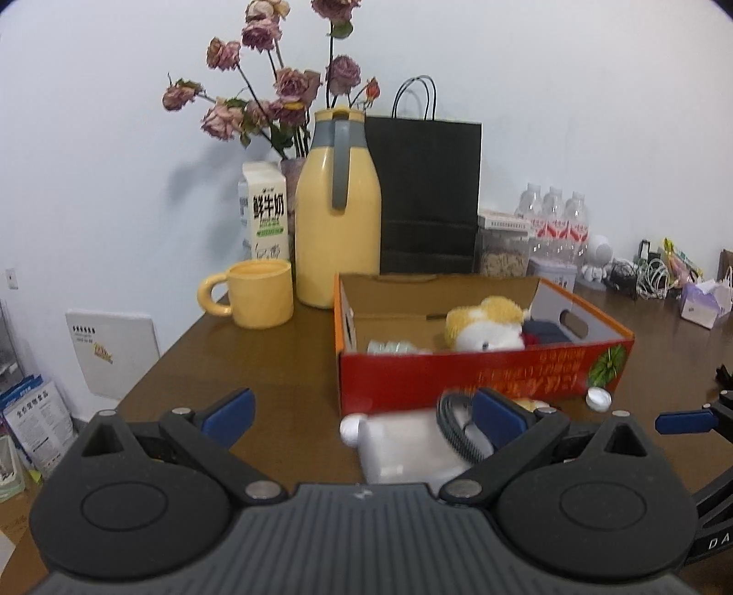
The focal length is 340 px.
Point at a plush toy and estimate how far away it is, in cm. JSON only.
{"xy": [492, 325], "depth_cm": 33.4}
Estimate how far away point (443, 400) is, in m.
0.227
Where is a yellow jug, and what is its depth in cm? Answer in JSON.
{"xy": [339, 195], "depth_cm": 44.9}
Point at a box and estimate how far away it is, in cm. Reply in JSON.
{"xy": [388, 306], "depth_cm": 49.1}
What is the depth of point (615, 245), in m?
0.727
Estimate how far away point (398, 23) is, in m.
0.561
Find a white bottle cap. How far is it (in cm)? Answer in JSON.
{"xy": [349, 424], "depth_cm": 27.2}
